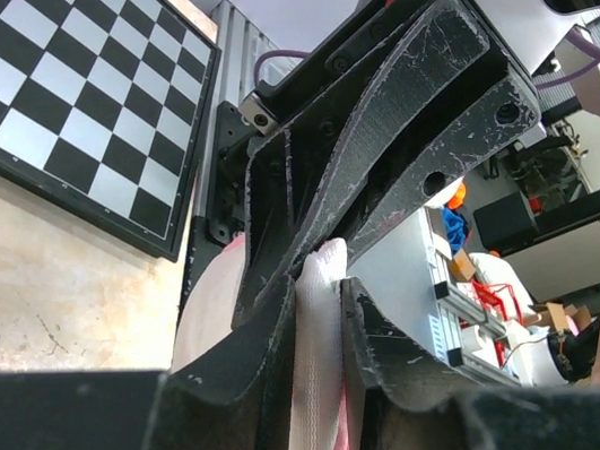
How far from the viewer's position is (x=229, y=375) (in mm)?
77

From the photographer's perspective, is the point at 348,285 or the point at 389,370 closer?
the point at 389,370

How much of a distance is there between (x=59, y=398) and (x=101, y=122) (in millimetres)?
420

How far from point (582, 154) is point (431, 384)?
206.46 inches

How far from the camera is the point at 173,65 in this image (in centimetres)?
52.3

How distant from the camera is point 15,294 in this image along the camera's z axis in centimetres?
32.5

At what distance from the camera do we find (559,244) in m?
4.24

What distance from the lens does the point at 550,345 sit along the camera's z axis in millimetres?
954

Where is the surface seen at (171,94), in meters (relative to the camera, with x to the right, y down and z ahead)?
(-0.131, -0.133, 0.502)

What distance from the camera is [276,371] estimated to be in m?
0.08

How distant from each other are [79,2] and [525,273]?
4560mm

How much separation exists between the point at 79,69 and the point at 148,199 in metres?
0.12

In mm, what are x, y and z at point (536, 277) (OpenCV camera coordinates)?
(2140, 476, 4322)

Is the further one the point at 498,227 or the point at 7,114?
the point at 498,227

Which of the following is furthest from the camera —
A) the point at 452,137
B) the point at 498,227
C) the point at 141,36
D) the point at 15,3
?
the point at 498,227

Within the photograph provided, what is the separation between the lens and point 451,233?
241.1 cm

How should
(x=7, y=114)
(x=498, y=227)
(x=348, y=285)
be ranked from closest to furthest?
1. (x=348, y=285)
2. (x=7, y=114)
3. (x=498, y=227)

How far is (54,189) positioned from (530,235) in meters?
4.44

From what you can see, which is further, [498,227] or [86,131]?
[498,227]

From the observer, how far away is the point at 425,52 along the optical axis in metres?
0.15

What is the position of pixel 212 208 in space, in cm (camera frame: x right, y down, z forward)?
(-8.7, -1.6, 49.4)

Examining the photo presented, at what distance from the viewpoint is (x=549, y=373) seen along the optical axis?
0.93 metres

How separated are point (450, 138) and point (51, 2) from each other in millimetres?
407
